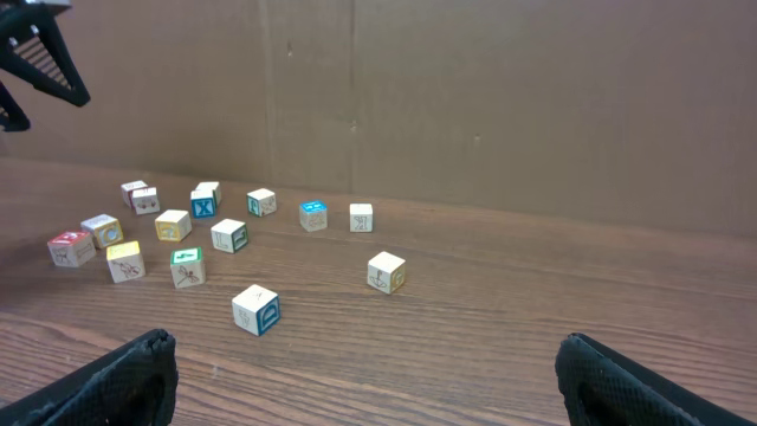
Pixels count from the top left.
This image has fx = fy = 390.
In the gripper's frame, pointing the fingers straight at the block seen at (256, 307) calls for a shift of 4.2 inches to the left and 5.8 inches down.
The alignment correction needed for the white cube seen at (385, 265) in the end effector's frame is 0.3 inches to the right and 5.9 inches down.
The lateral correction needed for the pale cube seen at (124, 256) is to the left.
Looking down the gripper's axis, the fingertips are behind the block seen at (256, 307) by 8.0 inches.
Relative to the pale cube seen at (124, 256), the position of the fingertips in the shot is lower.
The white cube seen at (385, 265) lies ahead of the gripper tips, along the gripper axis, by 10.8 inches.
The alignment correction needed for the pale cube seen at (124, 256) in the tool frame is 10.6 inches to the left and 5.6 inches down.
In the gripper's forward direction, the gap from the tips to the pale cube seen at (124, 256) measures 10.9 inches.
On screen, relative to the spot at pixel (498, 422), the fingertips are higher.
